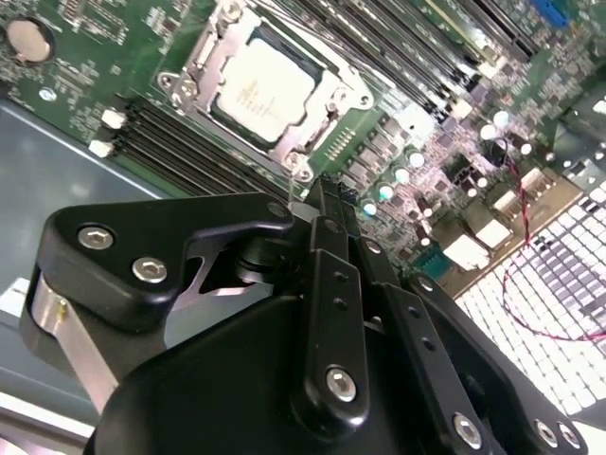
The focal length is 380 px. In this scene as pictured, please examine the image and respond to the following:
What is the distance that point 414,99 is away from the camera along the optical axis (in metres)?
0.204

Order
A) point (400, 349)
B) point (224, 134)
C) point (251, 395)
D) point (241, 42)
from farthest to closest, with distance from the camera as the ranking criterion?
point (224, 134)
point (241, 42)
point (400, 349)
point (251, 395)

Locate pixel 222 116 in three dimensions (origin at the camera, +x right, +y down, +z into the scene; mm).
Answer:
(-45, -61, 211)

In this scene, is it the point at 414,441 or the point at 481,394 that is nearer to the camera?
the point at 414,441

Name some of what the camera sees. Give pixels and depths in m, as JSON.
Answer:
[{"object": "square cpu", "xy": [262, 86], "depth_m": 0.198}]

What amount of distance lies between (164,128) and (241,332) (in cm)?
17.8

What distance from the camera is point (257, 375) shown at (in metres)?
0.065

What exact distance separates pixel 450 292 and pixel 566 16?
158 mm

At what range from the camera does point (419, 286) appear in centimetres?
11.4

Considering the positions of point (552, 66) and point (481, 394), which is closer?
point (481, 394)

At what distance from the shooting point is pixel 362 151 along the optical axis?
21.7 centimetres

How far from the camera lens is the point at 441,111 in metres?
0.197

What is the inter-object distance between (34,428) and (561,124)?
0.278m

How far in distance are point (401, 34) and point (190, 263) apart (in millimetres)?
161

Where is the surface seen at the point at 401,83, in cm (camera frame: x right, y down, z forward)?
(5.3, -7.6, 20.1)

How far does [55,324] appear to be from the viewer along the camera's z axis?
7.5 centimetres

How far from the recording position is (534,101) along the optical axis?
8.11 inches

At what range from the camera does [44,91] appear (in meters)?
0.208
